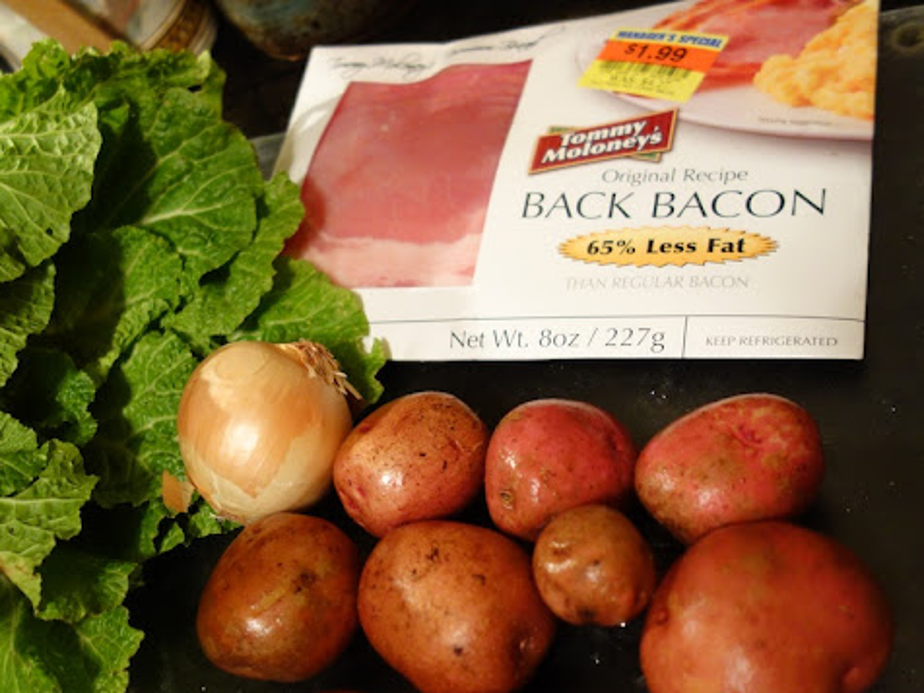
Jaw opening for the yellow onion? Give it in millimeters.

74 mm.

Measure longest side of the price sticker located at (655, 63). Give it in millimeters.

65 mm.

